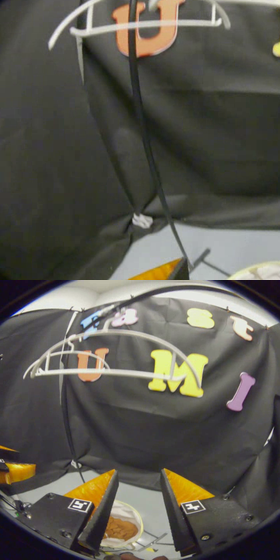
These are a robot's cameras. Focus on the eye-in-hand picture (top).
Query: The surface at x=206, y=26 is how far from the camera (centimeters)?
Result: 62.4 centimeters
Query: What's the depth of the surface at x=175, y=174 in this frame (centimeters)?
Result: 98.8 centimeters
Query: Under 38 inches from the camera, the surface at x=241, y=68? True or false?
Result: true
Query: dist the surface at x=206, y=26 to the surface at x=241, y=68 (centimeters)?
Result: 21.4 centimeters
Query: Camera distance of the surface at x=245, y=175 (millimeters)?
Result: 816 millimeters
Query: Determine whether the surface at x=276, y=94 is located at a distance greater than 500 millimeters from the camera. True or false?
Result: true
